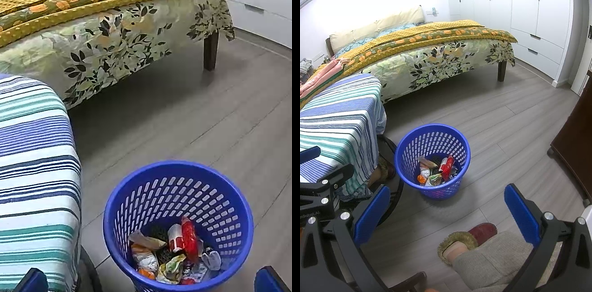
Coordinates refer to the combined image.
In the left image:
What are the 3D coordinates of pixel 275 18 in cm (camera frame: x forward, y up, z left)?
(147.9, 93.2, -86.2)

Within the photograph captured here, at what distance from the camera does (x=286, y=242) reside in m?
0.622

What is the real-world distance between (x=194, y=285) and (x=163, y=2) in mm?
902

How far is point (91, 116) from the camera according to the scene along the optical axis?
1054mm

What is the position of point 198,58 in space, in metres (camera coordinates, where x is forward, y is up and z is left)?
(1.451, 0.523, -0.301)

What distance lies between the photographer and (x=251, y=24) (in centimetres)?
164.9

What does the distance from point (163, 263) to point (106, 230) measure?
232 millimetres

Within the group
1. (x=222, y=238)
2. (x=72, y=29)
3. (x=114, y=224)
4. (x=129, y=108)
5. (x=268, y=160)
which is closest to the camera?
(x=114, y=224)

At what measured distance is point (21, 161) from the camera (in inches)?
9.04

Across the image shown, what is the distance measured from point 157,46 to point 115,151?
420 mm

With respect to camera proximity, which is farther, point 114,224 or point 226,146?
point 226,146

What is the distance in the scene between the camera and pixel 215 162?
84.9 centimetres

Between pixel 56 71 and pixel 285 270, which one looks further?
pixel 56 71

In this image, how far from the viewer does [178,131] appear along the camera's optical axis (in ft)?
3.161

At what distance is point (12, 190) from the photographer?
0.664ft

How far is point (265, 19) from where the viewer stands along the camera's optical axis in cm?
154.2

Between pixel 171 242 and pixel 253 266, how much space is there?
0.239 m
